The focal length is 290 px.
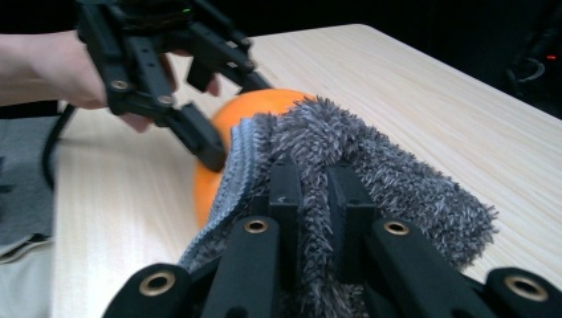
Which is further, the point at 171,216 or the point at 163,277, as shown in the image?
the point at 171,216

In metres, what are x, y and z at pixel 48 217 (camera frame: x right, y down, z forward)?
(-0.851, 0.217, 1.047)

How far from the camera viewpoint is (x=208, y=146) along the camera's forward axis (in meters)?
0.156

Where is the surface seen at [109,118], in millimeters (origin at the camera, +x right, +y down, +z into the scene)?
(-210, -49, 352)

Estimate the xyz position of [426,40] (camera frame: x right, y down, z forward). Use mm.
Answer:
(746, -608, 1469)

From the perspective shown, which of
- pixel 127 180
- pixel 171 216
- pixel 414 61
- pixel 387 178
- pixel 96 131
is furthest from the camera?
pixel 414 61

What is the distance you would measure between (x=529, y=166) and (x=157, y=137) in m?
0.423

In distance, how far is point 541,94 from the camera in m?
1.426

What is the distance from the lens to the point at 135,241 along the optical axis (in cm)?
23.0

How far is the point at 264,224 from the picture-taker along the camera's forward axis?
6.7 centimetres

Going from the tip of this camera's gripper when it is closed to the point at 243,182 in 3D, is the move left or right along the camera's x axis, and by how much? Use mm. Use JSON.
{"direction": "left", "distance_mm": 21}

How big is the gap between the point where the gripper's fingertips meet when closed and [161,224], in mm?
178

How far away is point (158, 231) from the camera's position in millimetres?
238

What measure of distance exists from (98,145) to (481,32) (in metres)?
1.550

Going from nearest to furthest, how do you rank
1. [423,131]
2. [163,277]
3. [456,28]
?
[163,277] → [423,131] → [456,28]

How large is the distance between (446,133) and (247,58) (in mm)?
284

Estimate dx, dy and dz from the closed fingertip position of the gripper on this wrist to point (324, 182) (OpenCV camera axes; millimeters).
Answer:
(5, 1, -19)

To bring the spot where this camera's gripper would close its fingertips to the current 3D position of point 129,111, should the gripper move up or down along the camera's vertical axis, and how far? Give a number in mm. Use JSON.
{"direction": "up", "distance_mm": 33}

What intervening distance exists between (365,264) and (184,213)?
0.212 meters

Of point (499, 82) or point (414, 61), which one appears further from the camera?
point (499, 82)

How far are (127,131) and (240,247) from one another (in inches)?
12.78

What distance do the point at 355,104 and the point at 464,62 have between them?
1.295 metres

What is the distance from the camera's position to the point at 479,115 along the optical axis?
0.397m

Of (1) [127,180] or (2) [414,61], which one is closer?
(1) [127,180]

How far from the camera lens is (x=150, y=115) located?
159 millimetres

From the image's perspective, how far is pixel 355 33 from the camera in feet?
2.040

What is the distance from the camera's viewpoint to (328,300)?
0.252 ft
